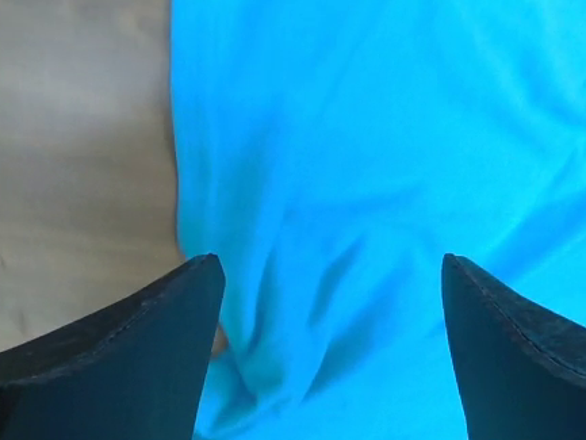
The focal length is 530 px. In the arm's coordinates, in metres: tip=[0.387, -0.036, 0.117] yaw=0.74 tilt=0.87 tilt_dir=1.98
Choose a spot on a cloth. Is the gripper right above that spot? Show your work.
Cloth: pixel (418, 75)
Going straight down, the gripper lands at: (262, 227)
Error right in the picture ~ 0.080 m
Error up in the picture ~ 0.072 m
Picture right, in the arm's axes = (cos(yaw), sin(yaw)) = (cos(0.74), sin(0.74)) = (0.738, 0.674)
Picture up, in the arm's axes = (-sin(yaw), cos(yaw)) = (-0.674, 0.738)
Move = error right * picture right + error up * picture up = 0.080 * (0.738, 0.674) + 0.072 * (-0.674, 0.738) = (0.011, 0.107) m
Target = tip + move = (0.387, -0.036) + (0.011, 0.107) = (0.398, 0.071) m
Length of the move = sqrt(0.011**2 + 0.107**2) = 0.108 m
Lined up (within 0.02 m)? 0.108 >= 0.02, so no
